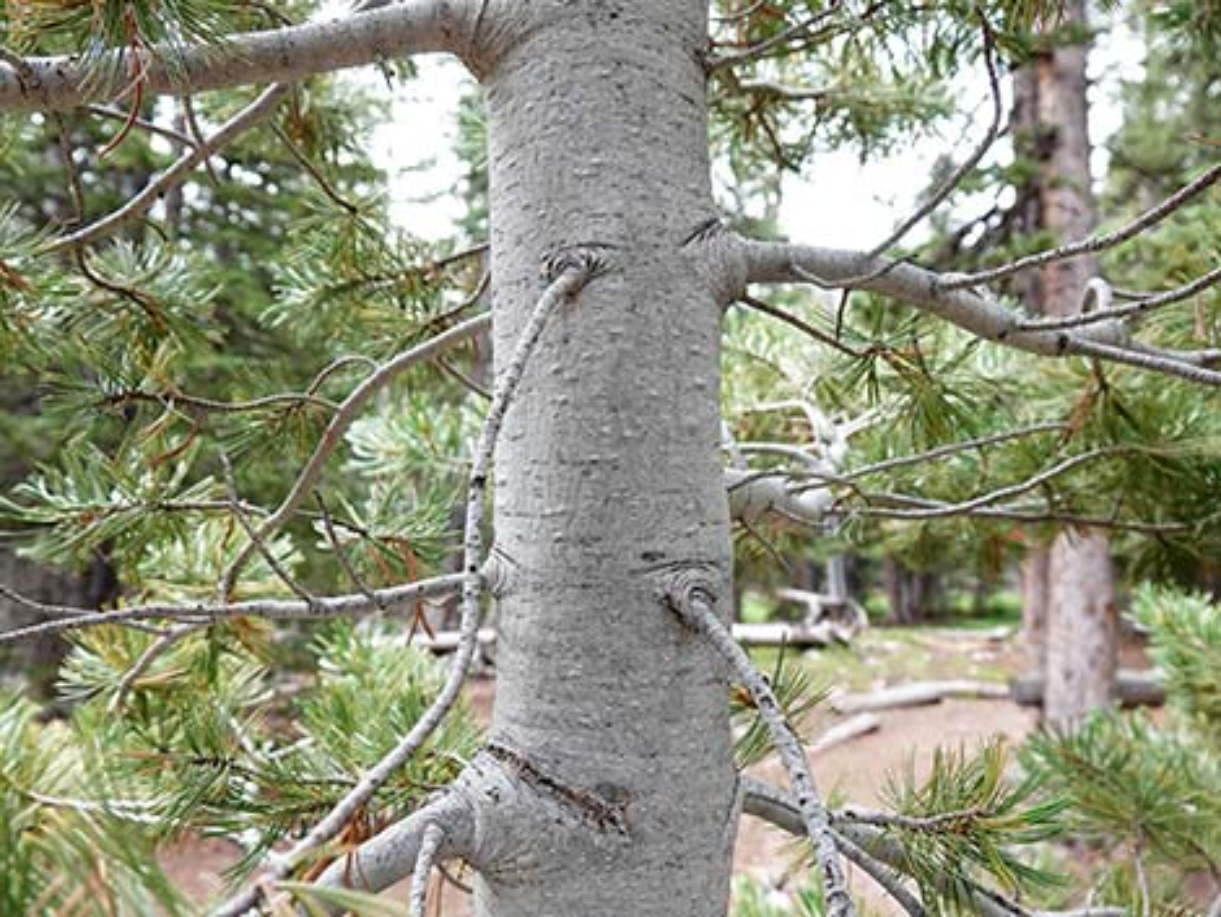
1. Which lies at a shorter distance from the camera: the bark knot at (x=567, y=796) or the bare twig at (x=1017, y=487)?
That would be the bark knot.
2. What's the depth to the tree branch at (x=341, y=429)? [centimeters]
Its depth is about 116.1 centimeters.
3. What's the depth to pixel (x=759, y=266)? [centimeters]
Estimated at 108.3 centimeters.
4. Tell me if pixel (x=627, y=494) is nearer to the camera than 70 centimeters. Answer yes or no.
no
5. Camera distance of pixel (x=663, y=487)? [centimeters]
It's about 102.3 centimeters away.
6. How far off is pixel (x=611, y=559) from whoever took this picture? [centimeters]
Maybe 101.4 centimeters.
